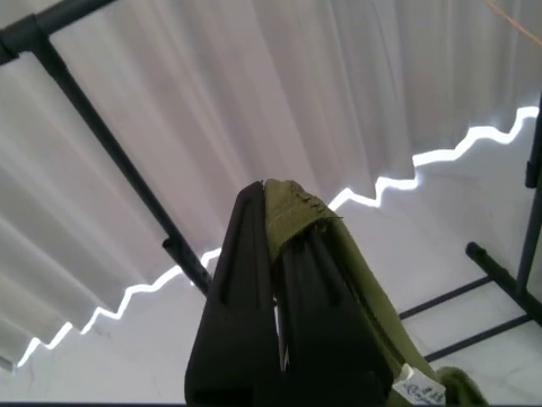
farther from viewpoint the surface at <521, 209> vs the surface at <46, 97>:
the surface at <521, 209>
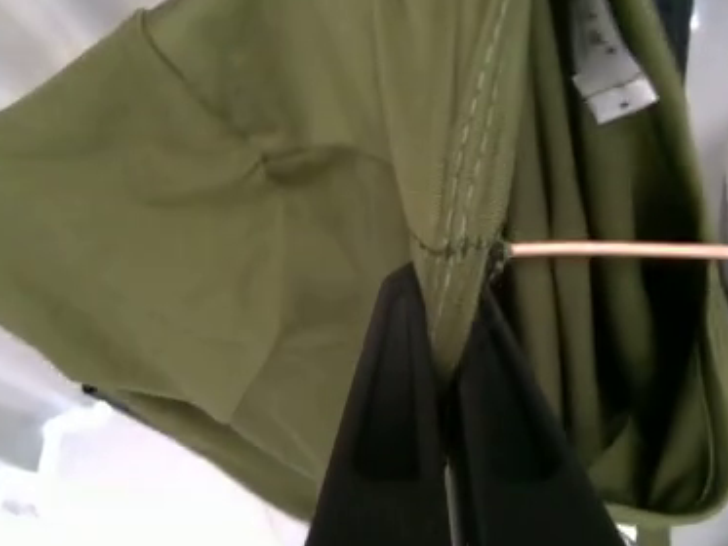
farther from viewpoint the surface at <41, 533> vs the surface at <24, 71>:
the surface at <41, 533>
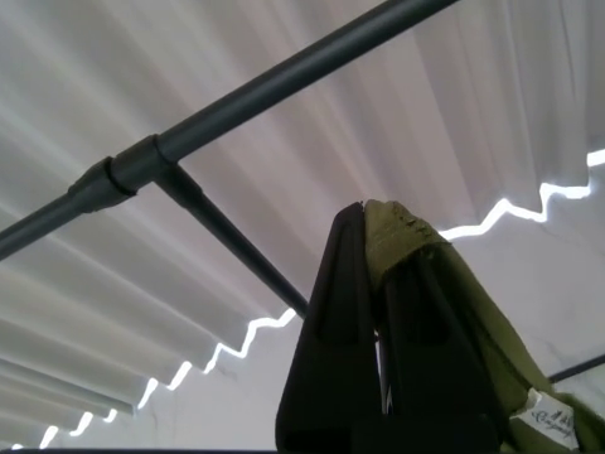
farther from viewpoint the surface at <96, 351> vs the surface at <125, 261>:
the surface at <96, 351>
